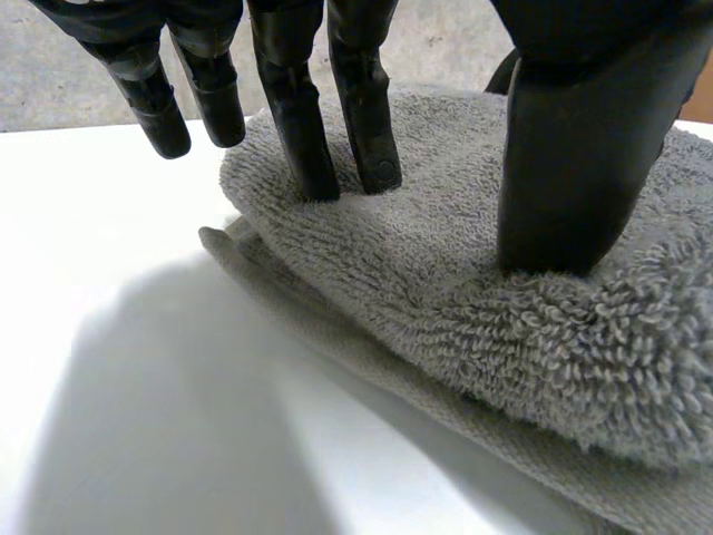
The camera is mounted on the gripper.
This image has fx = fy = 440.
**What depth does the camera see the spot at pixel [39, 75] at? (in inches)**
21.0 in

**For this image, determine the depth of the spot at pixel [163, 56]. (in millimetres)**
586 mm

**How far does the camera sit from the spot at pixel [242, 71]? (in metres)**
0.638 m

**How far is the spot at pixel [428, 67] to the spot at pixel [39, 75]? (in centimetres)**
58.4 cm

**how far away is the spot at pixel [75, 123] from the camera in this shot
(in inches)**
22.4 in

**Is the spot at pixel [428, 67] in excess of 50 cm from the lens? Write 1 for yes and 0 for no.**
1

